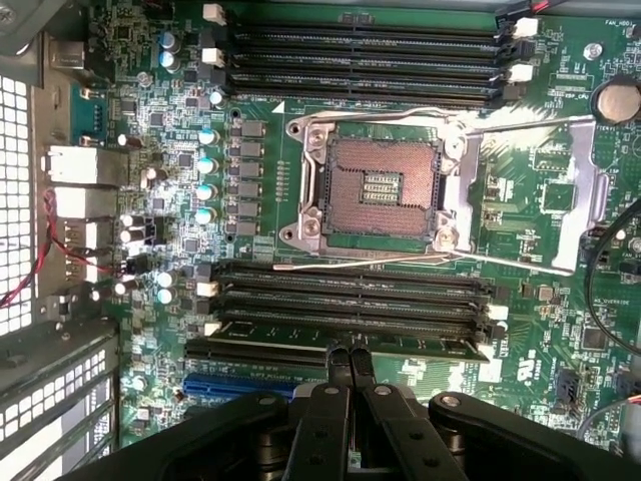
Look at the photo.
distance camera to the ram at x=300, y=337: 7.9 in
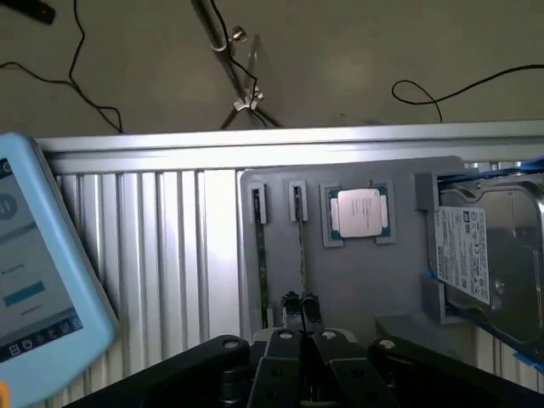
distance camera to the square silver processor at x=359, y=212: 11.5 in
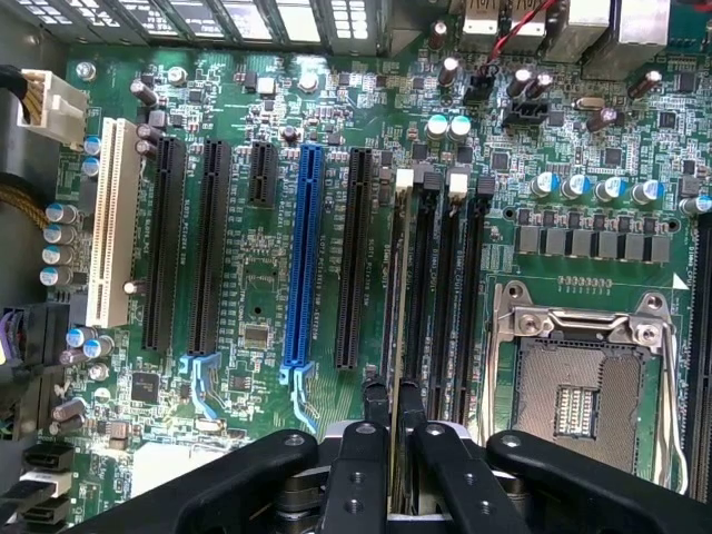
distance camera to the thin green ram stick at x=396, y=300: 7.2 in
